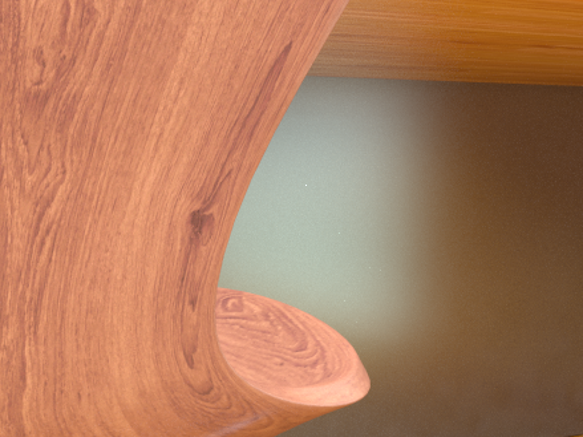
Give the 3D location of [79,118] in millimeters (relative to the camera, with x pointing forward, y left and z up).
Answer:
(248, 45, 21)

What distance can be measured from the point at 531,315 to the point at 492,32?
89 centimetres

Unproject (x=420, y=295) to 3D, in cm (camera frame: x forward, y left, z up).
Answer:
(174, -19, -11)

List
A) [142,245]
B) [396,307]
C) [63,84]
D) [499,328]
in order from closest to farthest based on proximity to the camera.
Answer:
[63,84] < [142,245] < [396,307] < [499,328]

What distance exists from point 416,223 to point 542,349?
0.34 meters

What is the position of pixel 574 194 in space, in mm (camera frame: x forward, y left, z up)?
(1908, -441, 35)

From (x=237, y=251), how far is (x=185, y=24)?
130cm

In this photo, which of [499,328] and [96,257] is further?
[499,328]

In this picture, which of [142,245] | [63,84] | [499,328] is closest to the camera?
[63,84]

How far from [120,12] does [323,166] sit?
1.38 meters

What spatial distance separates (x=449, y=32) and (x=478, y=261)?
31.1 inches

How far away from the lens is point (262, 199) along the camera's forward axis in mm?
1574

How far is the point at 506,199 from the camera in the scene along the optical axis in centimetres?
183

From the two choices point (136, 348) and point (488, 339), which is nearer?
point (136, 348)

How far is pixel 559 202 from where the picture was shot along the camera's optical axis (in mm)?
1892

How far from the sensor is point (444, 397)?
5.83 feet

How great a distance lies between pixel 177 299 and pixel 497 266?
62.6 inches

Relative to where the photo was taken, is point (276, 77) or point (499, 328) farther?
point (499, 328)

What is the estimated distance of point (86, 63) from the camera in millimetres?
246

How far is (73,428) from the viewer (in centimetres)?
27

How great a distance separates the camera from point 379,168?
168 centimetres

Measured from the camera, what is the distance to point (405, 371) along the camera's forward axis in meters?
1.73

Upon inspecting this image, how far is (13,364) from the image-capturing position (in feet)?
0.82
